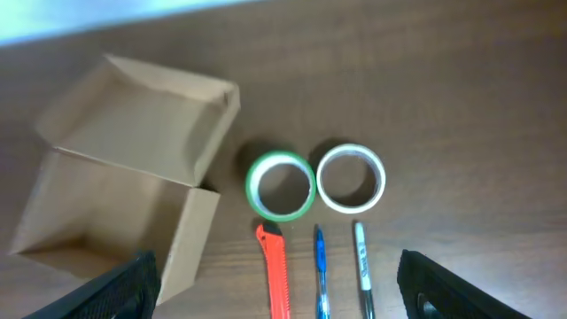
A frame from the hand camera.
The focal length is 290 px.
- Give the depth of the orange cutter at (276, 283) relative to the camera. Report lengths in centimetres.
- 38 centimetres
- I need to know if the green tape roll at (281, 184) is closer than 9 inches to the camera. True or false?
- false
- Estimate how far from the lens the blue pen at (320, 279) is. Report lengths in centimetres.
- 38 centimetres
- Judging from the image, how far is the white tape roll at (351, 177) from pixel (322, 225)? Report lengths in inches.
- 3 inches
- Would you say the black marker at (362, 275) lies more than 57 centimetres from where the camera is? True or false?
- false
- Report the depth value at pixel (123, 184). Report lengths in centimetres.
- 44 centimetres
